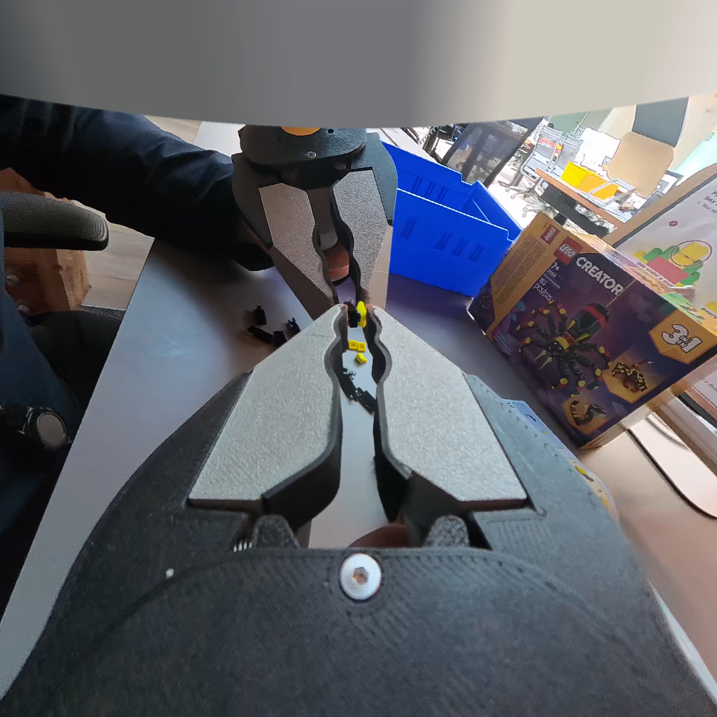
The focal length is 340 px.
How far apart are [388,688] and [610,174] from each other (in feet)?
8.376

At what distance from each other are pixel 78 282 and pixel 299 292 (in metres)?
1.253

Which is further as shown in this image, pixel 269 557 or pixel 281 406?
pixel 281 406

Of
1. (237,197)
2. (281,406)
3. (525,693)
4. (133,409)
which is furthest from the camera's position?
(133,409)

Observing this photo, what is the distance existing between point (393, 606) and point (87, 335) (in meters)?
0.465

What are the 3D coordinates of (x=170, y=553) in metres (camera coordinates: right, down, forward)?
(-0.031, 0.031, 0.058)

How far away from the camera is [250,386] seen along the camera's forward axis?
9.1 centimetres

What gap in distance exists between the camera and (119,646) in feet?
0.147

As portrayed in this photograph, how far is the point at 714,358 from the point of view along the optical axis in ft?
0.794

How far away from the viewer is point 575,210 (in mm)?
2086

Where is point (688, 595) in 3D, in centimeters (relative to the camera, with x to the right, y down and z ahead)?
(23.5, 16.8, 25.5)

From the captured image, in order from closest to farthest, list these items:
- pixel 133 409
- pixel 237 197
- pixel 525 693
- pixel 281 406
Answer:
pixel 525 693
pixel 281 406
pixel 237 197
pixel 133 409

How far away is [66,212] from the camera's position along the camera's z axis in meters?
0.369

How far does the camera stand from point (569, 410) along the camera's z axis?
12.95 inches

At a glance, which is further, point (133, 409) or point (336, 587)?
point (133, 409)

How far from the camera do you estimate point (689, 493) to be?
0.332 m

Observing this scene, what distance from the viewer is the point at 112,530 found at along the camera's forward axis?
61 millimetres

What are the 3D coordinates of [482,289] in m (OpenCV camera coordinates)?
(0.152, -0.087, 0.418)

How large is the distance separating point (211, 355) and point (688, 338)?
0.349 metres

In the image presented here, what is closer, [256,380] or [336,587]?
[336,587]

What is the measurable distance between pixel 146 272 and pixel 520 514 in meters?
0.321

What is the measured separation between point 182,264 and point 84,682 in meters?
0.321

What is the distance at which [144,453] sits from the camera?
0.191 metres
